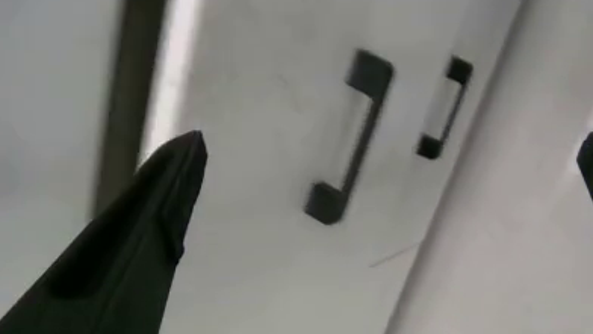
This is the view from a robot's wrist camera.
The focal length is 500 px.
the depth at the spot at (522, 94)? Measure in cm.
57.9
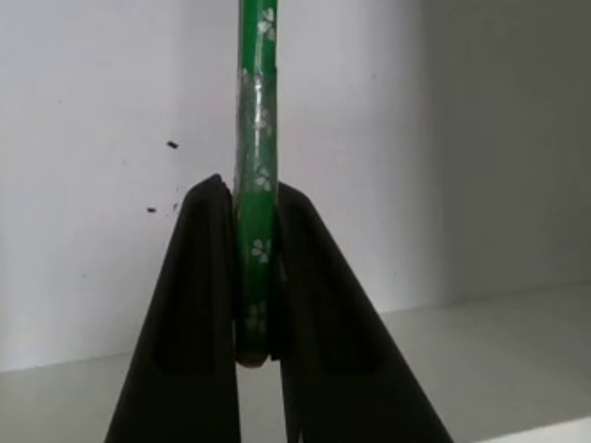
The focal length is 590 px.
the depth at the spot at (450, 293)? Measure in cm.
27.4
